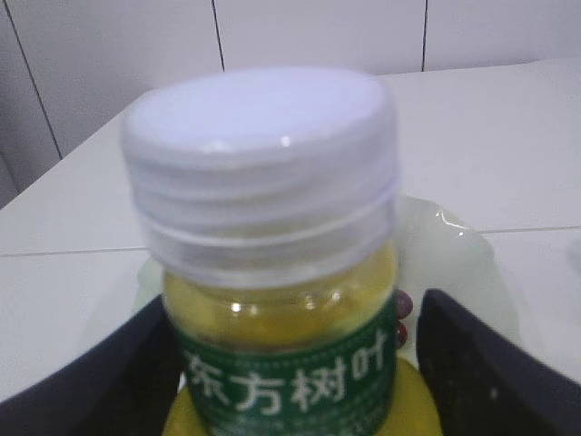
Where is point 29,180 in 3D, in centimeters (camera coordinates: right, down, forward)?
(-60.7, -5.4, 104.6)

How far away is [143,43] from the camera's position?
0.882m

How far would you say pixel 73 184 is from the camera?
1.829 feet

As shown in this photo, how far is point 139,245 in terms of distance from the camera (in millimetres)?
422

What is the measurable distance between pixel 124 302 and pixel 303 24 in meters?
0.669

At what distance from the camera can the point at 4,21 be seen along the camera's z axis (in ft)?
2.845

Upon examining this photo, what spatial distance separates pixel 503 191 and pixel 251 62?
1.963 feet

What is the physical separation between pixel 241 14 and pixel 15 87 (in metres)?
0.496

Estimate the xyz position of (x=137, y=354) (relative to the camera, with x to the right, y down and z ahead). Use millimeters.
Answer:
(-30, 30, 88)

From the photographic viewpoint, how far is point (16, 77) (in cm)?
92.1

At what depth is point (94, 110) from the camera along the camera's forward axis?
3.128 ft

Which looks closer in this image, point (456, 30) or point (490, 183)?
point (490, 183)

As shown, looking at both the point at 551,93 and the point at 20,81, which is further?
the point at 20,81

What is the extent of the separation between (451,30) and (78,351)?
0.817 metres

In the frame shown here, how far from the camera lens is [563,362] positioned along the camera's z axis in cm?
26.2

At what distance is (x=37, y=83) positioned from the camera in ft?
3.033

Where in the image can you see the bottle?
(272, 254)

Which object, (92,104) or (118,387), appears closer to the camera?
(118,387)
